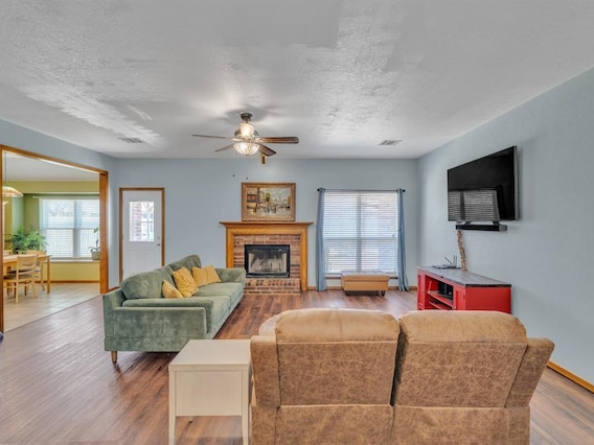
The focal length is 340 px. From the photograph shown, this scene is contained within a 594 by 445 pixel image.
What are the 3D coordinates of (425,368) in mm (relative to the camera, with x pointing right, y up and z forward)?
(638, -726, 1699)

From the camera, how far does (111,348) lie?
332 cm

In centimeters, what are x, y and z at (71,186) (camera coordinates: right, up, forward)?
(-534, 86, 810)

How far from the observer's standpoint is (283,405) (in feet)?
5.88

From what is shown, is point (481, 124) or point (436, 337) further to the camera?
point (481, 124)

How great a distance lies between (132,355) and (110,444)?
4.97ft

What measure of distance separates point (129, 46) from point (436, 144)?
15.4ft

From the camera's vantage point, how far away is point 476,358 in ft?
5.46

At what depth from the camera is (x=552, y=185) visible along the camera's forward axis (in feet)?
10.5

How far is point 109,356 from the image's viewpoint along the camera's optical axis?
353cm

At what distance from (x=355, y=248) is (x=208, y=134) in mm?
3666

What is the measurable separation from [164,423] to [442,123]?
4.32 metres

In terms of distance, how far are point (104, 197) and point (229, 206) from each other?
237 centimetres

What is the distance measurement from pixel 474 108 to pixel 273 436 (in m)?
3.71

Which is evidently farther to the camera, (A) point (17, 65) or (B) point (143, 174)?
(B) point (143, 174)

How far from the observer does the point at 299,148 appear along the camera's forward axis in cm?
584

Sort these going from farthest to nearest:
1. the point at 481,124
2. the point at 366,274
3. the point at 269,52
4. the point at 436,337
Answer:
1. the point at 366,274
2. the point at 481,124
3. the point at 269,52
4. the point at 436,337

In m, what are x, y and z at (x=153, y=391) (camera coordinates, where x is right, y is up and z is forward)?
(-1.18, -1.39, 2.80)

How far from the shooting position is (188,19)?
2.09 metres

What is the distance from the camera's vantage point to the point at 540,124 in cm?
335

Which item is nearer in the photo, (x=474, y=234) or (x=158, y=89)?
(x=158, y=89)

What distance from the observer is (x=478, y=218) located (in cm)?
427

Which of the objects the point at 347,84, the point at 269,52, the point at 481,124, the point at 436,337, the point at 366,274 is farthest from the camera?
the point at 366,274
